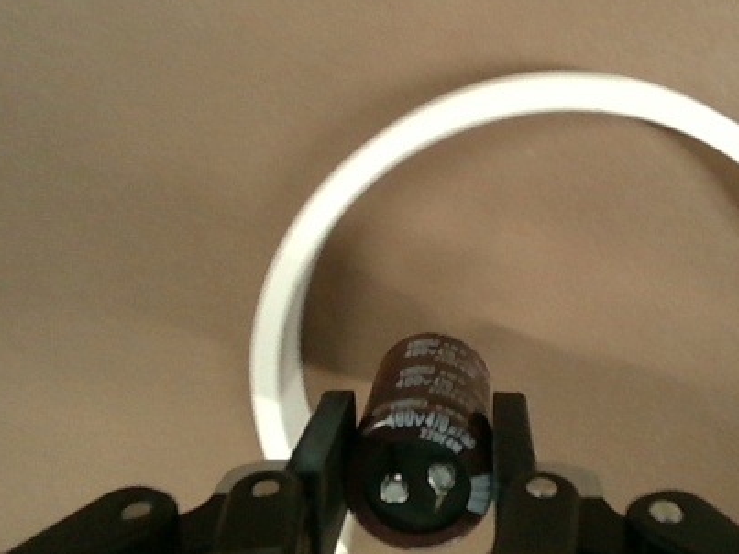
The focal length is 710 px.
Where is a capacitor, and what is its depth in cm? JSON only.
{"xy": [422, 428], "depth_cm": 14.1}
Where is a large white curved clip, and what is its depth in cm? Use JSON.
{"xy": [552, 103], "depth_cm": 16.9}
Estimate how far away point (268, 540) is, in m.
0.101
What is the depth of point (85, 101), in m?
0.192
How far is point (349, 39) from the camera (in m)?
0.186
